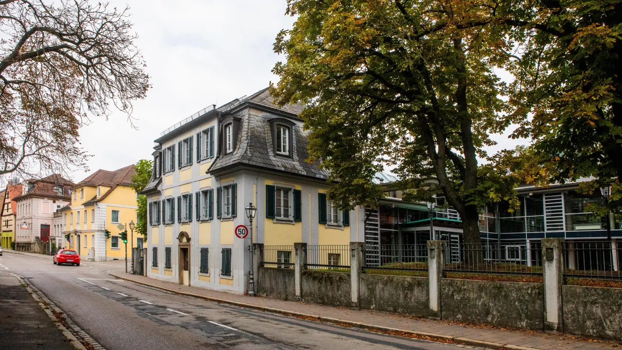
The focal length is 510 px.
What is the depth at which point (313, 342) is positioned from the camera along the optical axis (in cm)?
1070

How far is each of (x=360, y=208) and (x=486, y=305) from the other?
16504 mm

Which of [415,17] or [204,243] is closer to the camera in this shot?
[415,17]

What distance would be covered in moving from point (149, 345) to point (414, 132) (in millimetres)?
12756

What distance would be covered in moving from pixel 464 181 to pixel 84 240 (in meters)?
54.8

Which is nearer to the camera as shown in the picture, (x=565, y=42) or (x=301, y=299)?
(x=565, y=42)

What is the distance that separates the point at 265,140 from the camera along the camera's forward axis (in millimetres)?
24906

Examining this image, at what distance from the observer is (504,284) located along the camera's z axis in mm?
12711

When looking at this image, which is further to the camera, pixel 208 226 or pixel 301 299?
pixel 208 226

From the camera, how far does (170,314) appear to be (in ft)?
50.2

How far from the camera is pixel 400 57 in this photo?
625 inches

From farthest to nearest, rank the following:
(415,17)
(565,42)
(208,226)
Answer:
1. (208,226)
2. (415,17)
3. (565,42)

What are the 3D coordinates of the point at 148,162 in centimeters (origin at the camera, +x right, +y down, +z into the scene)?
(-1395, -105, 4397)

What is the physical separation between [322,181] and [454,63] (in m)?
11.8

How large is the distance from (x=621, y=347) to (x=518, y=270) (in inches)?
123

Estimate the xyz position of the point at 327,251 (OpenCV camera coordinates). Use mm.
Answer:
(654, 2941, 19797)

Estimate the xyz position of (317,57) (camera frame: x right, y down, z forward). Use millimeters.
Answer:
(221, -3825, 16641)

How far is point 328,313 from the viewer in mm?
16016

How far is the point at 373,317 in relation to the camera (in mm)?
15039

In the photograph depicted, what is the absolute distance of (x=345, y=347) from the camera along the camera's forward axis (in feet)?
33.4

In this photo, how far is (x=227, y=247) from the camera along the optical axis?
960 inches

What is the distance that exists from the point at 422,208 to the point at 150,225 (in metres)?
19.0

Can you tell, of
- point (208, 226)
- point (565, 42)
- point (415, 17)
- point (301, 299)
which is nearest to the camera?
point (565, 42)
